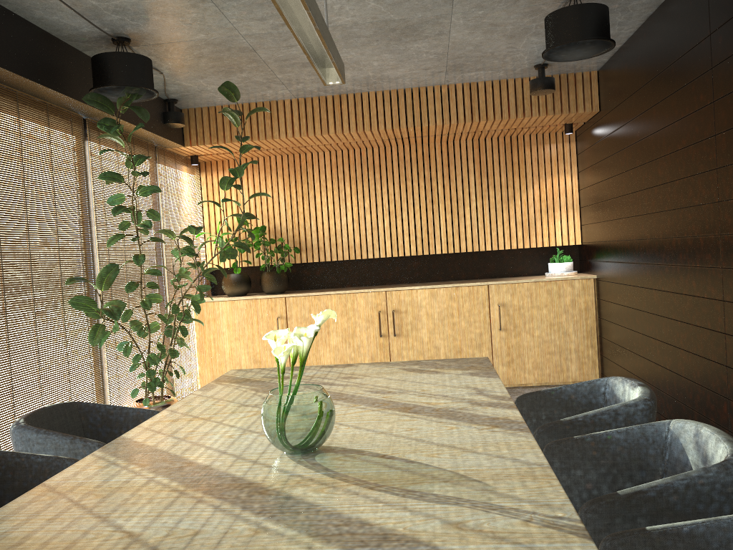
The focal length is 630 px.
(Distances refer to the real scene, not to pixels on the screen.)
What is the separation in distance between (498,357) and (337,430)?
5103mm

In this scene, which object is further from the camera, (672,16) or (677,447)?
(672,16)

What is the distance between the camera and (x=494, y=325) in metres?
7.55

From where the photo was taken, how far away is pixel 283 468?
2.30 metres

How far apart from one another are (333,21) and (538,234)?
4245 mm

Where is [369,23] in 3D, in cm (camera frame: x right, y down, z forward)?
(2, -197, 498)

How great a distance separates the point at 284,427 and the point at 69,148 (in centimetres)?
407

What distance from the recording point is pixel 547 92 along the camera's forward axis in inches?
256

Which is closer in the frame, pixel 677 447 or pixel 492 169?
pixel 677 447

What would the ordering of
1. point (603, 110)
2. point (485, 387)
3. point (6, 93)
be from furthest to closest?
point (603, 110), point (6, 93), point (485, 387)

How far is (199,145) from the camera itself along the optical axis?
7.27 metres

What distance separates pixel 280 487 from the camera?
2107 millimetres

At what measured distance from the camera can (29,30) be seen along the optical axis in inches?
177

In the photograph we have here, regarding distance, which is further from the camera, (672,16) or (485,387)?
(672,16)

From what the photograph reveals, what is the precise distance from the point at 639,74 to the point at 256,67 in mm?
3437

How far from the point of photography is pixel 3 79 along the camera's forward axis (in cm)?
442

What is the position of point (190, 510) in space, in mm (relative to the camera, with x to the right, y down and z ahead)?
(-543, 726, 1961)

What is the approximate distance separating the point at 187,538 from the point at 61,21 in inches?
163

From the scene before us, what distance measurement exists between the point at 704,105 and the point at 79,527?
4.43m

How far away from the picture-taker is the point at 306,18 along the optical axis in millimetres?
3189

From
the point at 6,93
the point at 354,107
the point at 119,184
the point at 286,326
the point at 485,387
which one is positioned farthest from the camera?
the point at 286,326

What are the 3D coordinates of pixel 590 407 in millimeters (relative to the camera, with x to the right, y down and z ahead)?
(1242, 731, 3513)

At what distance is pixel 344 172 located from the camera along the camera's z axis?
825 centimetres
